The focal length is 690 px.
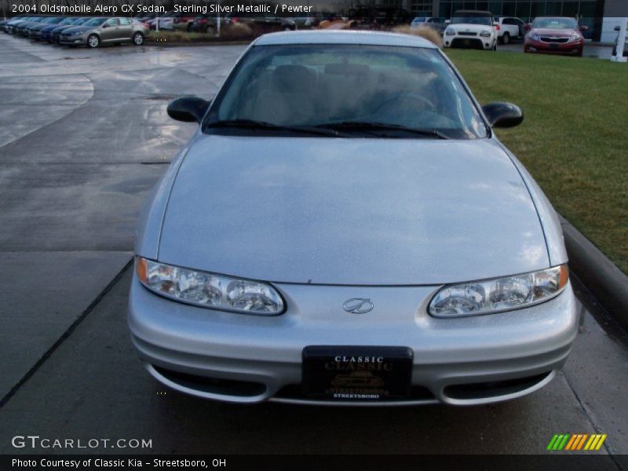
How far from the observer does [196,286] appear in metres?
2.59

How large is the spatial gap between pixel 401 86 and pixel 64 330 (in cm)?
233

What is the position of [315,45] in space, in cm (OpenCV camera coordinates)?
(1, -118, 430)

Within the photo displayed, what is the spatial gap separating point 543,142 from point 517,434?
19.0 feet

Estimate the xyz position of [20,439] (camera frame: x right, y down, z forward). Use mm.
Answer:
(-1198, 830, 2811)

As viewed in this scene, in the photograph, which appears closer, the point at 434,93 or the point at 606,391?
the point at 606,391

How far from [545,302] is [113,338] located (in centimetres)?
221

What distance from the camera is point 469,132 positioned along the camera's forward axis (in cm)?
376

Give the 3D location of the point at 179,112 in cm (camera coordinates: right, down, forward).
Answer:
(-84, -76, 428)

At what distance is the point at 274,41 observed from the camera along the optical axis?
14.6ft

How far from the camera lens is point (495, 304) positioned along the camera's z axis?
256cm

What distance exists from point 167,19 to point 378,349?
50.6 meters

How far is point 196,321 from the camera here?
2525mm

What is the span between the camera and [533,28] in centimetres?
2648

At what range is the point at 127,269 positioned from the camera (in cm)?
460

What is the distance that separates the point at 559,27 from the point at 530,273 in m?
26.3

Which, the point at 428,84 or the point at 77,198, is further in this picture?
the point at 77,198

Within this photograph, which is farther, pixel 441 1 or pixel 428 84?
pixel 441 1

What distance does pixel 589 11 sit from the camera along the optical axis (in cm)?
4725

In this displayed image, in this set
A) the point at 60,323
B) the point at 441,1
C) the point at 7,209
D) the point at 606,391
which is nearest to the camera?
the point at 606,391

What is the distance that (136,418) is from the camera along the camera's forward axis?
9.70 ft

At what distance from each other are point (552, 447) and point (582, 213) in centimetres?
302

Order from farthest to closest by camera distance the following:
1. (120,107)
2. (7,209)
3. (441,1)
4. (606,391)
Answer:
(441,1)
(120,107)
(7,209)
(606,391)
